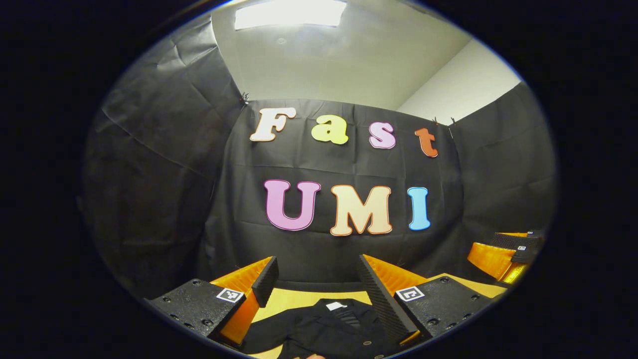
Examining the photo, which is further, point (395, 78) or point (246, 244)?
point (395, 78)

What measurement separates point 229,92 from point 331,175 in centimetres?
89.5

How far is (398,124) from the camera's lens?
3.231ft

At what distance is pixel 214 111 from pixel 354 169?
0.88 meters

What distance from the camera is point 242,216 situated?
762 mm

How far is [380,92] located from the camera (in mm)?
2021

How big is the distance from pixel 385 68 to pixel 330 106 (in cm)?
150.4

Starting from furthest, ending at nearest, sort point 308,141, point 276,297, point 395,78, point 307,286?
point 395,78, point 308,141, point 307,286, point 276,297

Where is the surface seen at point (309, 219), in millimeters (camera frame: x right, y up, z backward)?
(-44, -214, -749)

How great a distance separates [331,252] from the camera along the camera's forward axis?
27.79 inches

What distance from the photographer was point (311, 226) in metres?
0.74

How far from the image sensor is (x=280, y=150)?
2.906 ft

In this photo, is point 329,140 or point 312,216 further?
point 329,140

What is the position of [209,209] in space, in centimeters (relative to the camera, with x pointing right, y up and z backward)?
(-61.4, -17.9, -72.2)

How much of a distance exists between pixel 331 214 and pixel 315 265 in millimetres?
310

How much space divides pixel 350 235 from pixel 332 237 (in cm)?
8.9

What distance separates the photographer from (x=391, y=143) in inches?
36.13

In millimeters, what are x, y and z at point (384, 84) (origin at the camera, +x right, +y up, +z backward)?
(1005, 1676, -1834)

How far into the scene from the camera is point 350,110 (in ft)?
3.37

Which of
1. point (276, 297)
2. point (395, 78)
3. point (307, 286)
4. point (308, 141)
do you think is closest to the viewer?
point (276, 297)

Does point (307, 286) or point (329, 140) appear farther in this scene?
point (329, 140)

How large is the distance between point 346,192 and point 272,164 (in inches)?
17.31

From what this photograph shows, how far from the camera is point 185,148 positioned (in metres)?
0.49
